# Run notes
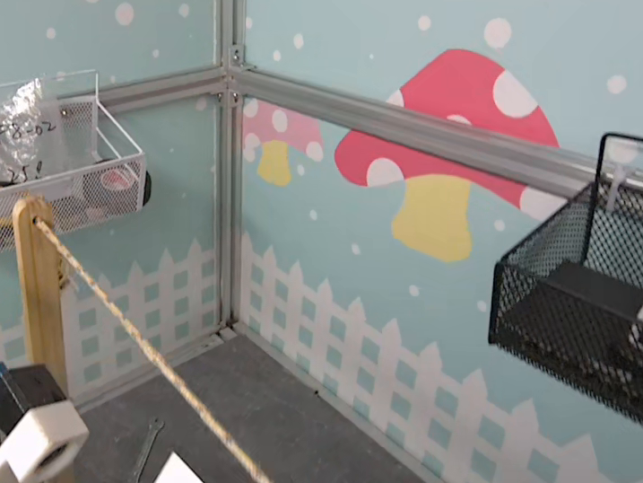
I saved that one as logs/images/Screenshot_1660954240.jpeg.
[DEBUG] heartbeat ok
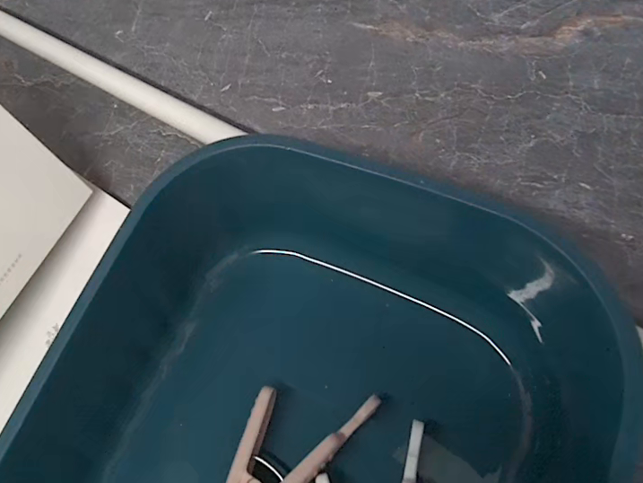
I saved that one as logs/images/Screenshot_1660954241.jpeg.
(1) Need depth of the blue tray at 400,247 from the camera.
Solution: 255 millimeters.
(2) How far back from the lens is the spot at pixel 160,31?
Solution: 347 millimeters.
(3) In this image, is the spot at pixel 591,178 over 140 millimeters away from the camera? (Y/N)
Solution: Y.
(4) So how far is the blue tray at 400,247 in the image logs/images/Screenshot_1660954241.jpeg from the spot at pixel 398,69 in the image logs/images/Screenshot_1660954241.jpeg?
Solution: 107 millimeters.
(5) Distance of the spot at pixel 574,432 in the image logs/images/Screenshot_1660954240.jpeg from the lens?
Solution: 734 millimeters.
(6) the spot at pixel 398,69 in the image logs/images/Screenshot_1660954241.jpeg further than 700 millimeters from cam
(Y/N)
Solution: N.
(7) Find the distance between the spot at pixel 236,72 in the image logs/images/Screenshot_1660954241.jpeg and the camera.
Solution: 330 millimeters.
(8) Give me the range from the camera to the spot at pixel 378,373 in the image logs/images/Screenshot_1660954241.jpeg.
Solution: 255 millimeters.
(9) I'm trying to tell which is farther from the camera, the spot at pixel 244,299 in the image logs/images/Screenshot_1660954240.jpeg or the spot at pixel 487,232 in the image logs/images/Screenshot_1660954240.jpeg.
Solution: The spot at pixel 244,299 in the image logs/images/Screenshot_1660954240.jpeg.
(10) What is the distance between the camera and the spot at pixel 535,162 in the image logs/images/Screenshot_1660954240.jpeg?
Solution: 635 millimeters.
